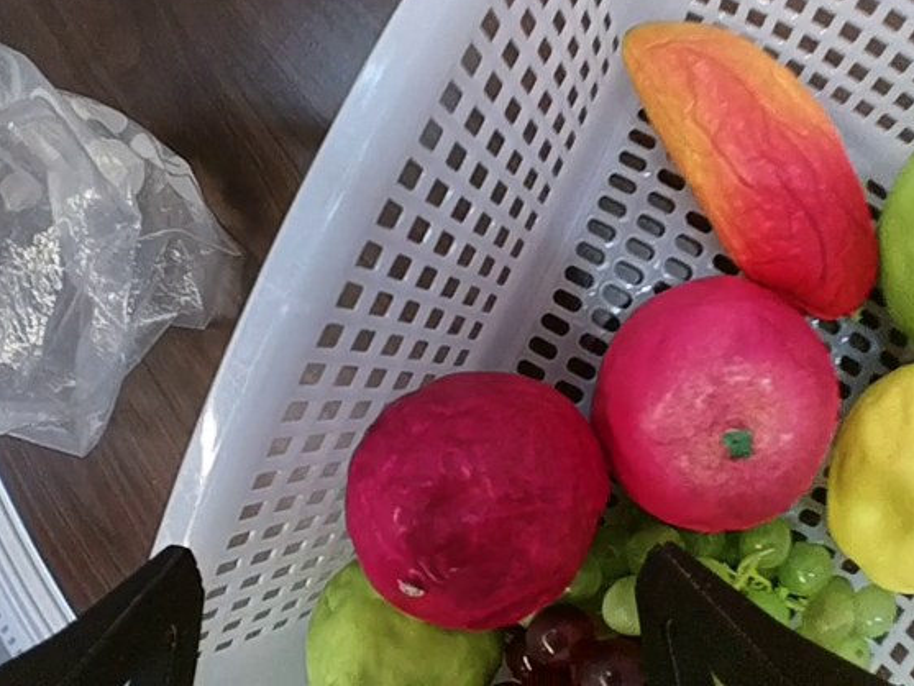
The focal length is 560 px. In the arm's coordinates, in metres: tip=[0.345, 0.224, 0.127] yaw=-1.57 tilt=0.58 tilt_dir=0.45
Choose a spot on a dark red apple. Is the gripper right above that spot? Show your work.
Dark red apple: at (478, 498)
Spot straight below the gripper: (450, 543)
Error right in the picture ≈ 0.006 m
Error up in the picture ≈ 0.011 m
Picture right, in the arm's axes = (cos(yaw), sin(yaw)) = (cos(-1.57), sin(-1.57)) = (0.001, -1.000)
Picture up, in the arm's axes = (-sin(yaw), cos(yaw)) = (1.000, 0.001)
Move = error right × picture right + error up × picture up = 0.006 × (0.001, -1.000) + 0.011 × (1.000, 0.001) = (0.011, -0.006) m
New position = tip + move = (0.345, 0.224) + (0.011, -0.006) = (0.356, 0.218) m
Length of the move = √(0.011² + (-0.006)²) = 0.013 m
Lined up (within 0.02 m)? 0.013 < 0.02, so yes
